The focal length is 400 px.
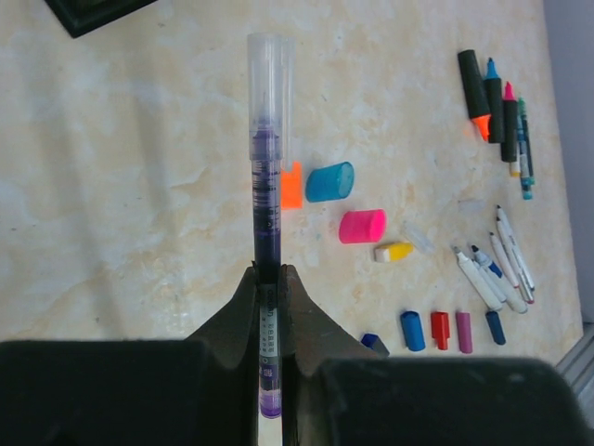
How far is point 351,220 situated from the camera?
303mm

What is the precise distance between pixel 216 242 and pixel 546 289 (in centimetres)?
52.8

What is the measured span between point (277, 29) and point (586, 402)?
714mm

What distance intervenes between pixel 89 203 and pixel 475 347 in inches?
16.04

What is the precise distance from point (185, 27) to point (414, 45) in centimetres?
24.7

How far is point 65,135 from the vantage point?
0.186 m

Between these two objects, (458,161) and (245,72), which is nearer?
(245,72)

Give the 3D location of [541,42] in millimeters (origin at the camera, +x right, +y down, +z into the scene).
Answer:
(371, -274, 627)

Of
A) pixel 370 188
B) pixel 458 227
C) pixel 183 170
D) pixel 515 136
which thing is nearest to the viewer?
pixel 183 170

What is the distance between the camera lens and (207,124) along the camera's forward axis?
238 millimetres

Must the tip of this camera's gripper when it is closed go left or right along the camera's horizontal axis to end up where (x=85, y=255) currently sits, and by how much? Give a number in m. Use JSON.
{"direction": "left", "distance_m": 0.094}

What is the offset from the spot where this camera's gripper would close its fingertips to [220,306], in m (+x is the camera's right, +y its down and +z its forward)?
(-0.037, 0.030, 0.089)

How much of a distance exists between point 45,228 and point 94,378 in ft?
0.584

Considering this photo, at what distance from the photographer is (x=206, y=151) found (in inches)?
9.32

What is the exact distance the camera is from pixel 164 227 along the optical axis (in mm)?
218

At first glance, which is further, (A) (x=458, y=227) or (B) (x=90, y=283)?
(A) (x=458, y=227)

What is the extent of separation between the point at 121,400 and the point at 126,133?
0.658ft

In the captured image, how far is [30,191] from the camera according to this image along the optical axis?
175mm

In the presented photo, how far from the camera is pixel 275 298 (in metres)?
0.108

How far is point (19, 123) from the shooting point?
17.4 cm

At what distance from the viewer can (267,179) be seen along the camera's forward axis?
5.30 inches

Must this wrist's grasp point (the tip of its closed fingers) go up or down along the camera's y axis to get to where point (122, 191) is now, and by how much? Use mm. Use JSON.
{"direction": "up", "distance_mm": 35}

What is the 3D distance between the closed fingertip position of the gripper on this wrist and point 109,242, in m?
0.099

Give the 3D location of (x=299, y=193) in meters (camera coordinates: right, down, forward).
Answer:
(0.001, -0.019, 0.268)

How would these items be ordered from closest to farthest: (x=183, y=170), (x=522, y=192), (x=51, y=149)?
(x=51, y=149) < (x=183, y=170) < (x=522, y=192)

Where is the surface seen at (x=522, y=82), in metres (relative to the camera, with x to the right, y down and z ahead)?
(0.311, -0.194, 0.569)
